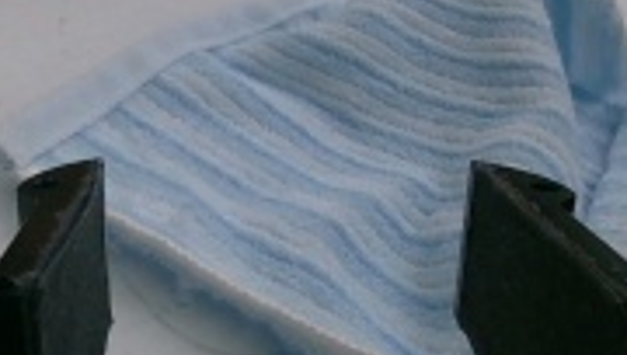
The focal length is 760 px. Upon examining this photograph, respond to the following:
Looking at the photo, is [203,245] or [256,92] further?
[256,92]

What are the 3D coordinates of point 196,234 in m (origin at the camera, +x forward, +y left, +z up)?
(0.193, 0.030, -0.015)

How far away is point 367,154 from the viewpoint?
24.3 cm

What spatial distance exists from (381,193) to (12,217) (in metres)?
0.105

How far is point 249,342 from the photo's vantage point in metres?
0.180

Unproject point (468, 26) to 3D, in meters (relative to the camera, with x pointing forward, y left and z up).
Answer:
(0.263, -0.051, 0.051)

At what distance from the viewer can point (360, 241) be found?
0.211 metres

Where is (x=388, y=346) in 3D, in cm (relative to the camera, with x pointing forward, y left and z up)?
(19.0, -1.8, -4.2)

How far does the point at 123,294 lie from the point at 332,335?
5.0 centimetres

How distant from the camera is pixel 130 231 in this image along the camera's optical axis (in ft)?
0.598

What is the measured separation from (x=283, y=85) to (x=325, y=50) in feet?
0.060

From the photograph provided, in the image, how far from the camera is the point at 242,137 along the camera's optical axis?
0.741 feet

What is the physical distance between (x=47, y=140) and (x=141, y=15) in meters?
0.088

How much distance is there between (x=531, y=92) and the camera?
0.257m

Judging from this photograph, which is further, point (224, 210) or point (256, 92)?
point (256, 92)

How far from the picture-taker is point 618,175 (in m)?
0.272

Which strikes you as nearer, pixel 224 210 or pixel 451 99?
pixel 224 210

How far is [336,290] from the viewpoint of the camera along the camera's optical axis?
0.642 feet

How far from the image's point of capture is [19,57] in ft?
0.744

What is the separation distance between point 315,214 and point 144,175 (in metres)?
0.048

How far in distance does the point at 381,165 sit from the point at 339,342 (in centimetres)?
7.7
